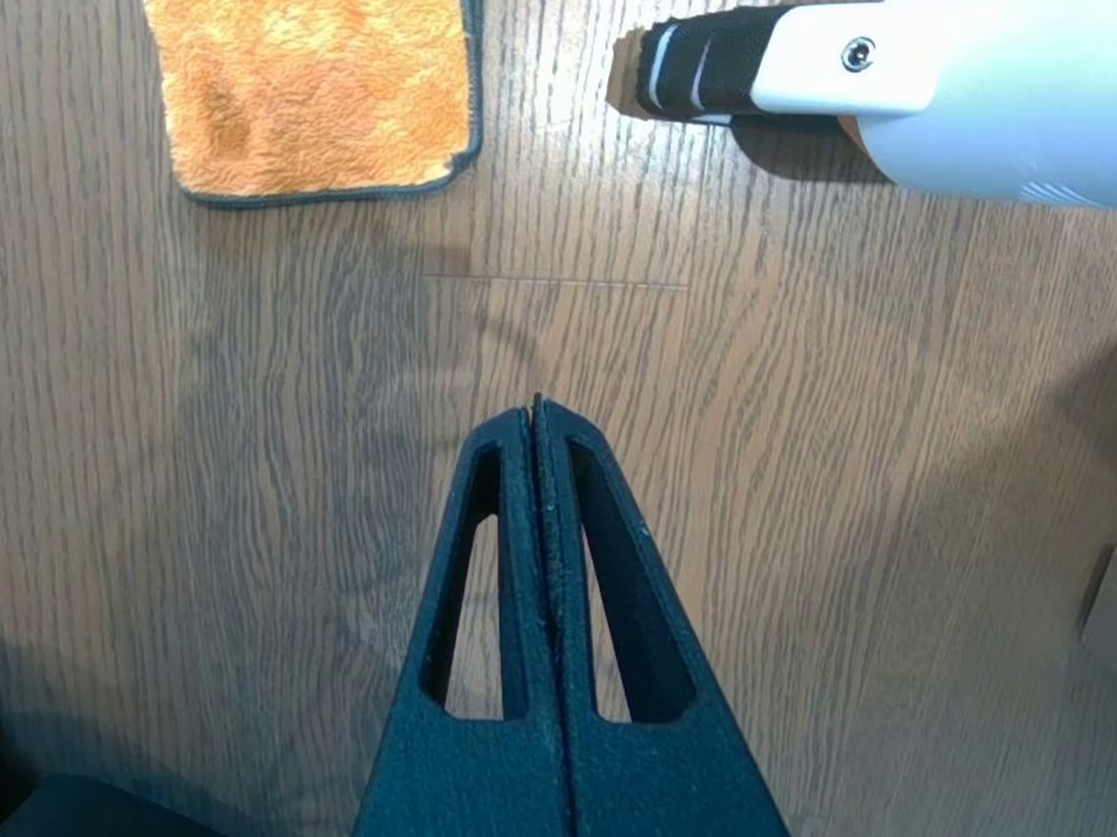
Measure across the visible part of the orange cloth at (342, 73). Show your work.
Physical size ≈ 13.6 cm
Opposite edges: (164, 83), (469, 67)
Size in the image = √((469 − 164)² + (83 − 67)²) = 305 px
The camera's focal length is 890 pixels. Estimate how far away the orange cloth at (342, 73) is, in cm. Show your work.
Distance from the camera = focal length × physical size / size in the image = 890 × 13.6 / 305 = 39.7 cm
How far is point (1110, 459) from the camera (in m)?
0.457
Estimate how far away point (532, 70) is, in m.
0.393
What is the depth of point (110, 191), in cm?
41.8
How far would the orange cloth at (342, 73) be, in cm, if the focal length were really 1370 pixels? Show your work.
Distance from the camera = focal length × physical size / size in the image = 1370 × 13.6 / 305 = 61.1 cm
